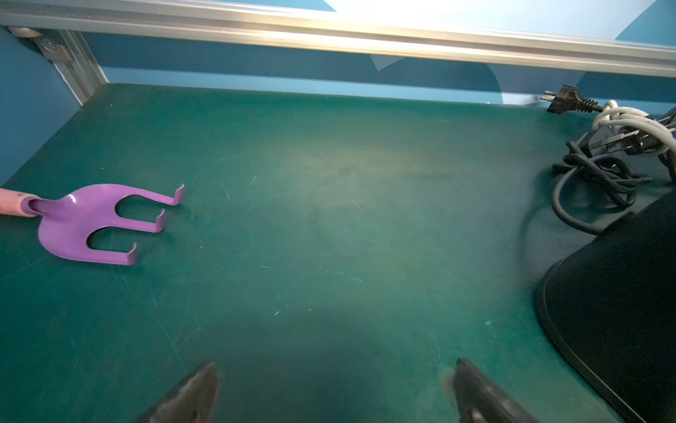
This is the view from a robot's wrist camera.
vertical gripper-frame offset to the purple plastic fork at column 91, row 219? Tell me briefly.
I'd say 0.4 cm up.
If we only count the gripper's forward direction, how far is the purple plastic fork at column 91, row 219 from the fingertips? Tell me briefly.
It's 10.1 cm.
Is the target, the purple plastic fork at column 91, row 219, left or right of where the fingers are? Tell me briefly.
Left.
